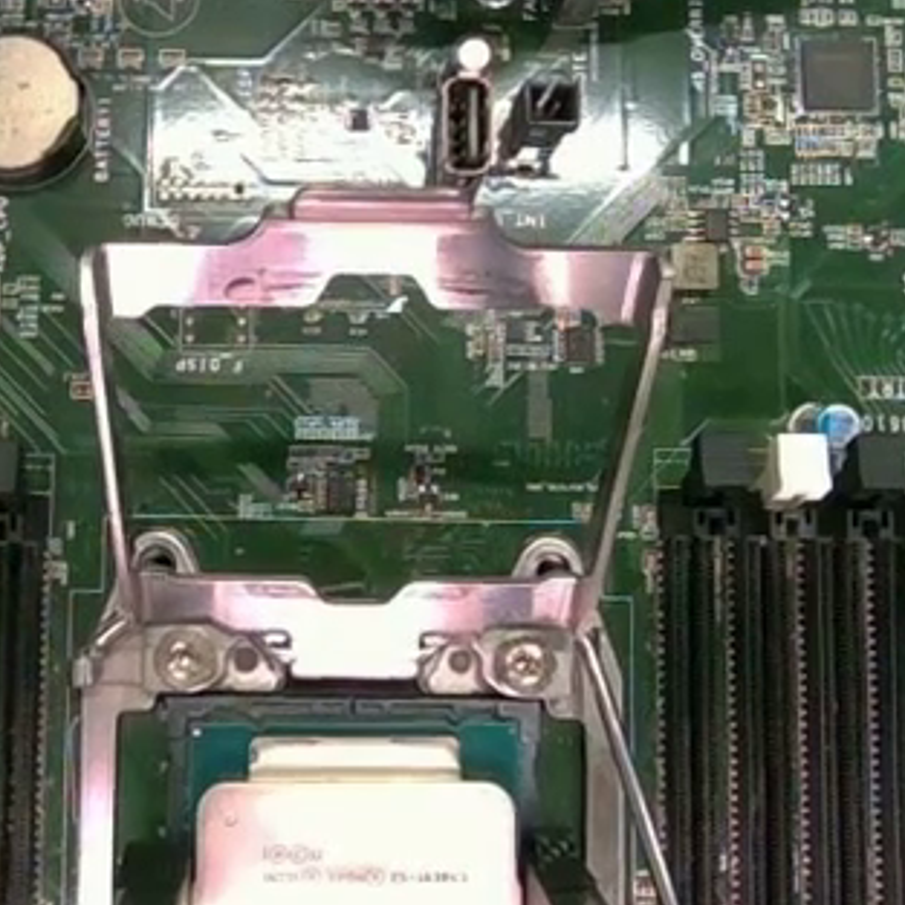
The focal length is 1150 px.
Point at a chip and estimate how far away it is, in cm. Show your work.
Pixel: (839, 79)
Opposite edges: (799, 75), (877, 75)
Apparent span = 877 - 799 = 78 px
Physical span: about 1.2 cm
Distance from the camera = focal length * physical span / apparent span = 1150 * 1.2 / 78 = 17.7 cm
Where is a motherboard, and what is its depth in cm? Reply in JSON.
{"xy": [203, 108], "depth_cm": 17.1}
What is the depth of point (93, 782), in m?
0.159
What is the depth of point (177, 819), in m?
0.157
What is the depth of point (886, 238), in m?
0.169
